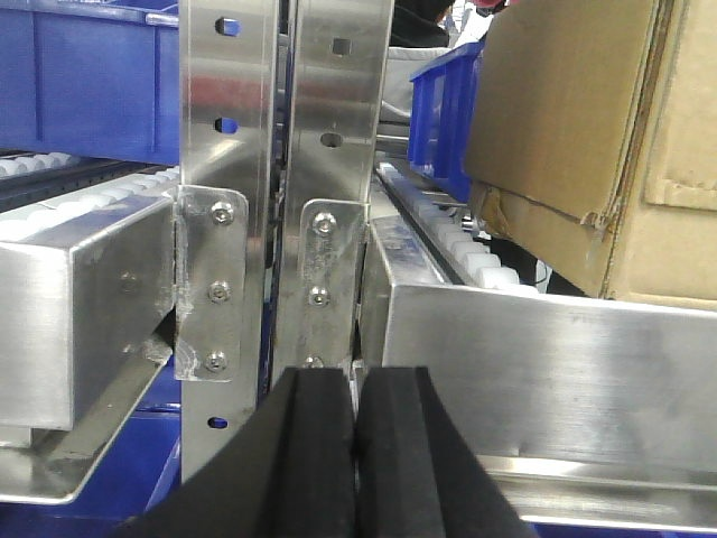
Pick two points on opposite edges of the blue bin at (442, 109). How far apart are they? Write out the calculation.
Actual span: about 17.3 cm
Edge pixels: (436, 184), (448, 52)
Span in pixels = sqrt((448 - 436)^2 + (184 - 52)^2) = 133 px
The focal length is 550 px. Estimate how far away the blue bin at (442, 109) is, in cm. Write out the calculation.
Distance from the camera = focal length * actual span / span in pixels = 550 * 17.3 / 133 = 71.5 cm
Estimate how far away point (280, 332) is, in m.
0.352
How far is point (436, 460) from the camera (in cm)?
8.4
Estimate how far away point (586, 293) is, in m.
0.295
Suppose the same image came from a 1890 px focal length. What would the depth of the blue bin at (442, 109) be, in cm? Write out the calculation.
Distance from the camera = focal length * actual span / span in pixels = 1890 * 17.3 / 133 = 245.8 cm
